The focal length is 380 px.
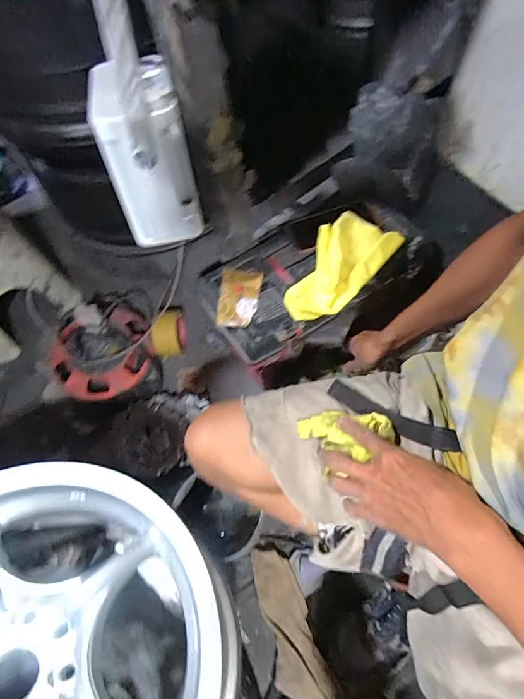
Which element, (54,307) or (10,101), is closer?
(10,101)

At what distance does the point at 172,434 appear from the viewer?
2.408ft

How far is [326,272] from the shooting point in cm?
67.9

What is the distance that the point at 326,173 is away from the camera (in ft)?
2.624

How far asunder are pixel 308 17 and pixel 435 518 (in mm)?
1075

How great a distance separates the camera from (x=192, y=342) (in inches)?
33.83

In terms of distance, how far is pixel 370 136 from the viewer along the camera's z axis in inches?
30.83

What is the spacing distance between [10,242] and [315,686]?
959 millimetres

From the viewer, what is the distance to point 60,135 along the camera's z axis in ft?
2.417

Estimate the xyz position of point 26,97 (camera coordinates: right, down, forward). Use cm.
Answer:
(-36.7, -37.9, 69.0)

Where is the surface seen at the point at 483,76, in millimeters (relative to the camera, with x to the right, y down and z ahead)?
(279, -327, 518)

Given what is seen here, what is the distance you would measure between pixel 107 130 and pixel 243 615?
712 millimetres

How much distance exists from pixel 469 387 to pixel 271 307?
38.9 cm

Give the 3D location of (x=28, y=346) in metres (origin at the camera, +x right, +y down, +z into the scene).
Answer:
(-0.527, 0.014, 0.910)

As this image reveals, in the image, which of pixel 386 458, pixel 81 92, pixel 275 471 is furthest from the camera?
pixel 81 92

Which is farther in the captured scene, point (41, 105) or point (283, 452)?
point (41, 105)

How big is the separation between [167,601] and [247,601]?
0.547 feet

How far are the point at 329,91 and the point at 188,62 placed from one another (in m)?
0.740

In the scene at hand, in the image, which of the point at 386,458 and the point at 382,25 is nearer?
the point at 386,458

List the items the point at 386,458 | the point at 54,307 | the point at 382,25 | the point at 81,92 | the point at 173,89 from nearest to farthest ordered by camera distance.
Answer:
the point at 386,458
the point at 173,89
the point at 81,92
the point at 54,307
the point at 382,25

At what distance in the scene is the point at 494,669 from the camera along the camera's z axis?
0.878 ft

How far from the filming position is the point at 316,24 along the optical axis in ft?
3.208

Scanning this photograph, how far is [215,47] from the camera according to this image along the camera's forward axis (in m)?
0.512
